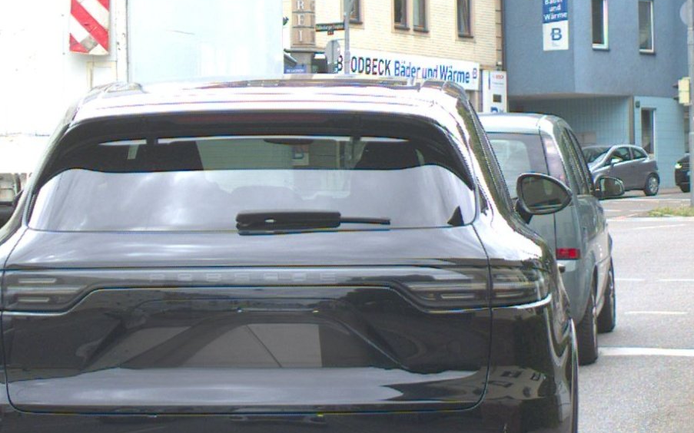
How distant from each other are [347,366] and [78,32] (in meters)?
9.46

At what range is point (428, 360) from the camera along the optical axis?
7393 mm

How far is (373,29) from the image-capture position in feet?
229

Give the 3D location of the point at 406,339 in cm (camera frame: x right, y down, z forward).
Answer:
(16, 34, 728)

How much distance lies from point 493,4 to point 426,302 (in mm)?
69166

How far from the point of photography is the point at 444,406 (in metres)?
7.41

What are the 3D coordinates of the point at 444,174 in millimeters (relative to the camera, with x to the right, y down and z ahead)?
(278, -120, 7529)

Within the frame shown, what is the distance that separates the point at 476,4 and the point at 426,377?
68078 millimetres

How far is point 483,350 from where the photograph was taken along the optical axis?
743 centimetres

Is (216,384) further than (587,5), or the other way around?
(587,5)

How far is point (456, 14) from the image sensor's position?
73.9 m

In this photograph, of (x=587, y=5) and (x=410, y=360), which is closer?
(x=410, y=360)

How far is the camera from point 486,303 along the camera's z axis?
7476 millimetres

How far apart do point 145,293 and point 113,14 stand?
30.1ft

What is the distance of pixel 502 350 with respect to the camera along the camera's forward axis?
24.4 ft

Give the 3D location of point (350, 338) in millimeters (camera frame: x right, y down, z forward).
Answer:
(7, 337, 7309)

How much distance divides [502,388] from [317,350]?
1.77ft

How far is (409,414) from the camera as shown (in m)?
7.48

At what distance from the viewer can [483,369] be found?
7.43m

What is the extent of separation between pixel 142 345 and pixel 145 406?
170 millimetres
